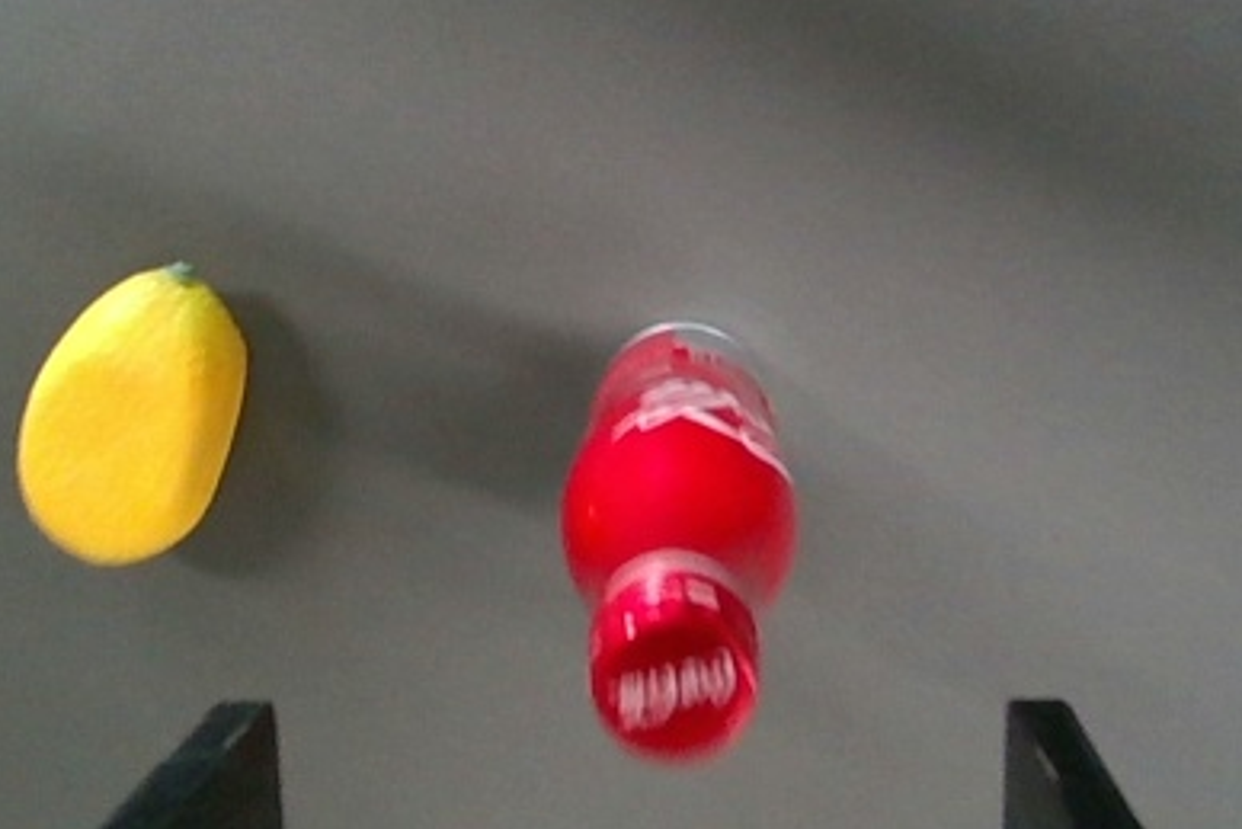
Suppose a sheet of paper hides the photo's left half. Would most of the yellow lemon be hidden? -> yes
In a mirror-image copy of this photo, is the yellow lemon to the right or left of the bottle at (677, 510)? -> right
